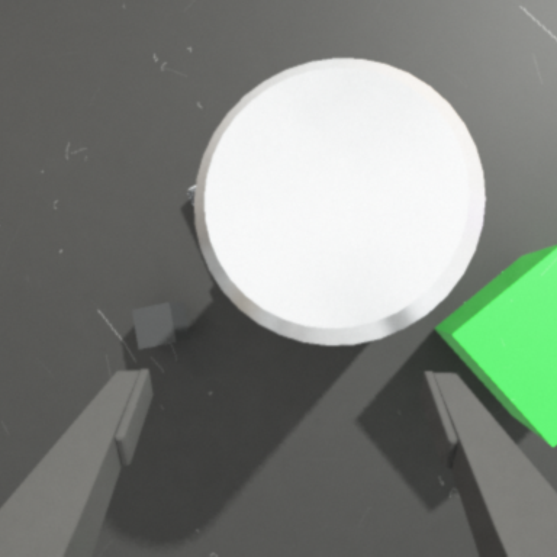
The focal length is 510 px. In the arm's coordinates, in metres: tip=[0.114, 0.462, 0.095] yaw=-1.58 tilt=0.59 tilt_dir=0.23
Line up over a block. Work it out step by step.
Block: pixel (550, 341)
Spot straight below the gripper: (327, 342)
Gap right in the image ≈ 0.078 m
Gap up in the image ≈ 0.005 m
Image right, in the arm's axes = (cos(yaw), sin(yaw)) = (cos(-1.58), sin(-1.58)) = (-0.009, -1.000)
Image up, in the arm's axes = (-sin(yaw), cos(yaw)) = (1.000, -0.009)
Move = gap right * image right + gap up * image up = 0.078 * (-0.009, -1.000) + 0.005 * (1.000, -0.009) = (0.004, -0.078) m
Target = tip + move = (0.114, 0.462) + (0.004, -0.078) = (0.118, 0.384) m
Distance to move = sqrt(0.004^2 + (-0.078)^2) = 0.078 m
Lined up already (within 0.02 m)? 0.078 >= 0.02, so no
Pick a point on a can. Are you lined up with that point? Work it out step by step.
Can: pixel (340, 202)
Spot straight below the gripper: (327, 342)
Gap right in the image ≈ 0.012 m
Gap up in the image ≈ 0.040 m
Image right, in the arm's axes = (cos(yaw), sin(yaw)) = (cos(-1.58), sin(-1.58)) = (-0.009, -1.000)
Image up, in the arm's axes = (-sin(yaw), cos(yaw)) = (1.000, -0.009)
Move = gap right * image right + gap up * image up = 0.012 * (-0.009, -1.000) + 0.040 * (1.000, -0.009) = (0.040, -0.012) m
Target = tip + move = (0.114, 0.462) + (0.040, -0.012) = (0.154, 0.450) m
Distance to move = sqrt(0.040^2 + (-0.012)^2) = 0.042 m
Lined up (within 0.02 m)? 0.042 >= 0.02, so no
